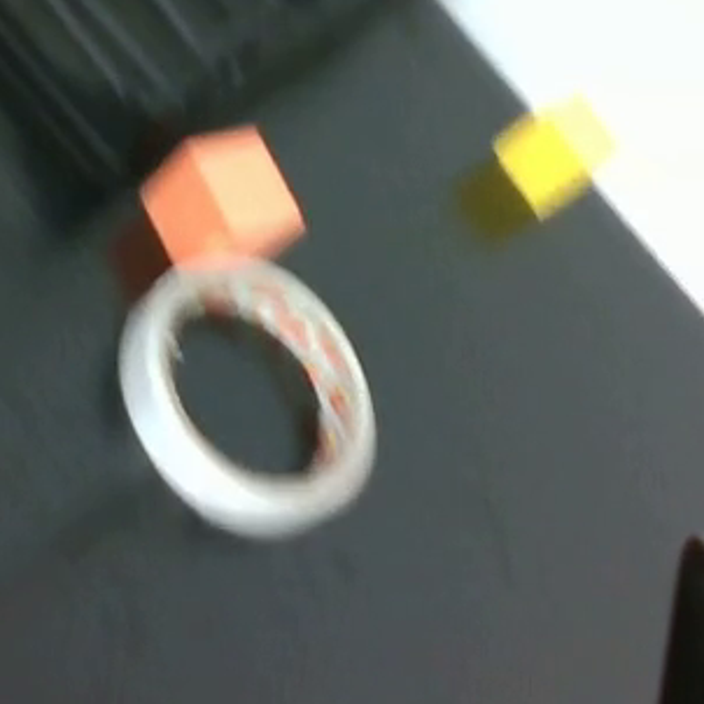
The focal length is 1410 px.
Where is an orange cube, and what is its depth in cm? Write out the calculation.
Location: (215, 199)
Edge pixels: (156, 235), (281, 172)
Size in pixels = √((281 - 156)² + (235 - 172)²) = 140 px
Actual size ≈ 5.2 cm
Distance = focal length · actual size / size in pixels = 1410 · 5.2 / 140 = 52.4 cm
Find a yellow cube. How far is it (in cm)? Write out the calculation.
Location: (553, 148)
Edge pixels: (512, 183), (599, 121)
Size in pixels = √((599 - 512)² + (183 - 121)²) = 107 px
Actual size ≈ 5.0 cm
Distance = focal length · actual size / size in pixels = 1410 · 5.0 / 107 = 65.9 cm
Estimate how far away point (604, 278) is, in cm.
66.4
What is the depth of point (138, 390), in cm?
47.9
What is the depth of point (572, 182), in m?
0.656
